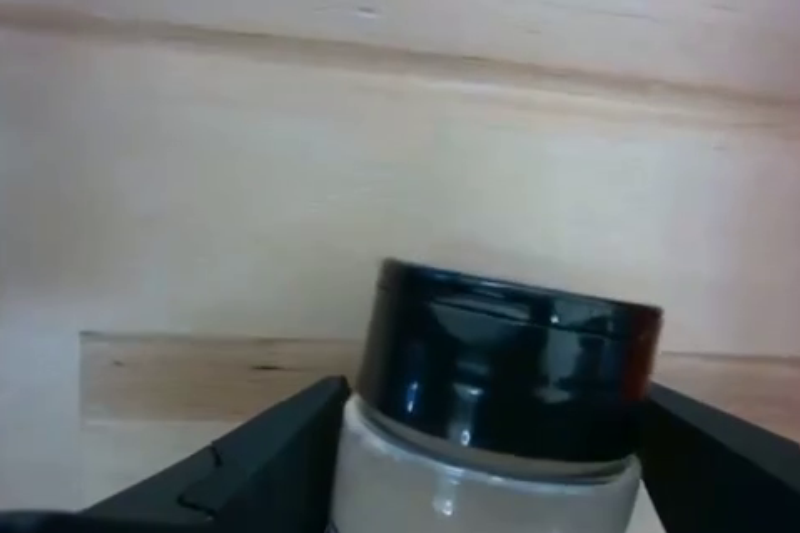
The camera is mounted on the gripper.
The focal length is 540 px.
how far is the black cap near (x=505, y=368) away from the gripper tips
34 mm
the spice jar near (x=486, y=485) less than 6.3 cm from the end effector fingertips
yep
